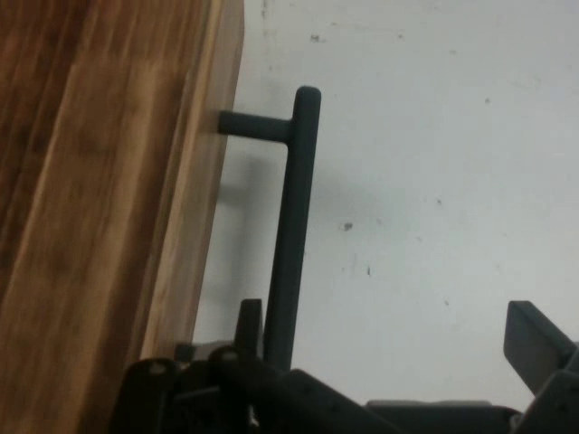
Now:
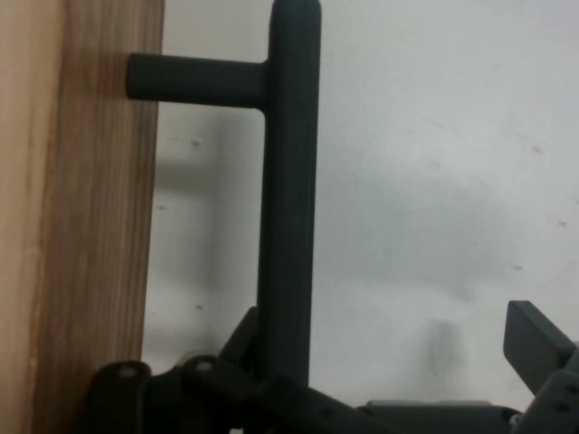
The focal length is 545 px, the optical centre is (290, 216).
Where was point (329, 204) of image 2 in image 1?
[540, 243]
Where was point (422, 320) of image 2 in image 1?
out of view
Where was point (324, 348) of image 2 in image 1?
hidden
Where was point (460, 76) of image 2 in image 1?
out of view
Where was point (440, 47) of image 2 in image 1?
out of view
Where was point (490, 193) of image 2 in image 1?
out of view
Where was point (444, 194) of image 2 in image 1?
out of view
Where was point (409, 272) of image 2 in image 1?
out of view
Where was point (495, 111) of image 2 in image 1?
out of view
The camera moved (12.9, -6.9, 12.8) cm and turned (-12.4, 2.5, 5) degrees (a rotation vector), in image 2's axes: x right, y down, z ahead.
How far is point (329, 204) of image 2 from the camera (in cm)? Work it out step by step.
Match in image 1: (540, 243)
Lens distortion: small
Without the rotation = (540, 243) rotated by (12.4, -2.5, -5) degrees = (512, 104)
Parallax in x = 512 − 329 = 183 px
Pixels from centre = 512 − 290 = 222 px
Depth = (focal length × move right − pixels from centre × move ahead) ÷ parallax = (545 × 12.9 − 222 × 12.8) ÷ 183 = (7030.5 − 2841.6) ÷ 183 = 4188.9 ÷ 183 = 22.9 cm
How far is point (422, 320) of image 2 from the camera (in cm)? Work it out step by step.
Match in image 1: out of view, so can't triangulate
Depth by eye ≈ 23.2 cm
